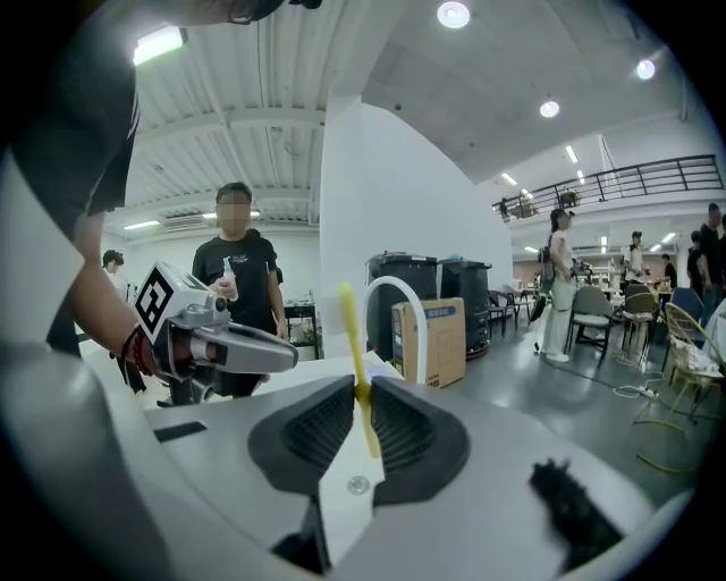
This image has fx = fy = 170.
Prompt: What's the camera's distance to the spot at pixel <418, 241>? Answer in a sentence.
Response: From the lens, the spot at pixel <418, 241> is about 1.71 m away.

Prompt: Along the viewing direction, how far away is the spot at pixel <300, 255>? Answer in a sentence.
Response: By my estimate, the spot at pixel <300, 255> is 4.09 m from the camera.

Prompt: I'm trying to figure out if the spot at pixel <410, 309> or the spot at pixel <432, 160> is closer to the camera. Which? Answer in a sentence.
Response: From the camera's viewpoint, the closer of the spot at pixel <410, 309> and the spot at pixel <432, 160> is the spot at pixel <410, 309>.

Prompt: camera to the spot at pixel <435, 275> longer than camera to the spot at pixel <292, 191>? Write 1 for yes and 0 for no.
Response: 0

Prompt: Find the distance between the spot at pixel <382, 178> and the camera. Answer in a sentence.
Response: Relative to the camera, the spot at pixel <382, 178> sits at a depth of 1.54 m.

